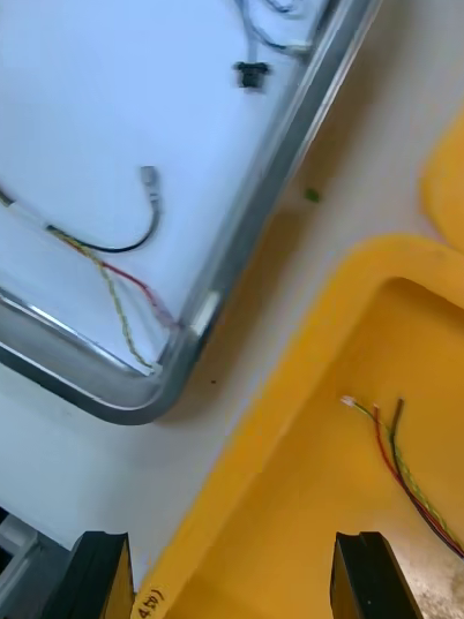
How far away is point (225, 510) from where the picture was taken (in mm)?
188

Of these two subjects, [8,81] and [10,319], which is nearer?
[8,81]

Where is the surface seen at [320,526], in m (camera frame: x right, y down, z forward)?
(0.050, 0.123, 0.252)

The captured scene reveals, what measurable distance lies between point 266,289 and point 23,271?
0.449ft

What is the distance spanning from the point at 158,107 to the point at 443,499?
24.2cm

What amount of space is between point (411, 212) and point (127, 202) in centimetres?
13.6

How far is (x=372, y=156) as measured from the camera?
20.3 centimetres

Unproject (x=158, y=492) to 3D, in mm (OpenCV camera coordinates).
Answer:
(-45, 113, 276)

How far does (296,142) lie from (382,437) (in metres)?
0.150

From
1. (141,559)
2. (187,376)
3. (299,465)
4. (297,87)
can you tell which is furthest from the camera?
(141,559)

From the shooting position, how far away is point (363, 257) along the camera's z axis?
0.496 feet

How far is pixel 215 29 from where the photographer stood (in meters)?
0.204

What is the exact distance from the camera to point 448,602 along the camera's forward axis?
245 mm

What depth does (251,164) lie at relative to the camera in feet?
0.702

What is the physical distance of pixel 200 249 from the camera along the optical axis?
9.03 inches

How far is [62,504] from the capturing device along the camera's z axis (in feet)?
0.971

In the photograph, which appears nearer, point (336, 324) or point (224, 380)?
point (336, 324)
